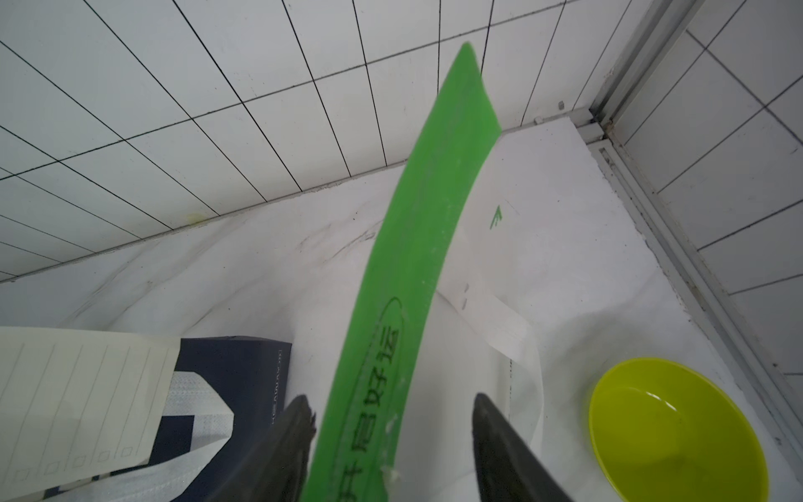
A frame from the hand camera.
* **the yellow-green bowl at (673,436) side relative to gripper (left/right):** Right.
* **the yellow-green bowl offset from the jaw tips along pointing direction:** 0.090 m.
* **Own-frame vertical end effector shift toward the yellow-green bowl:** Down.
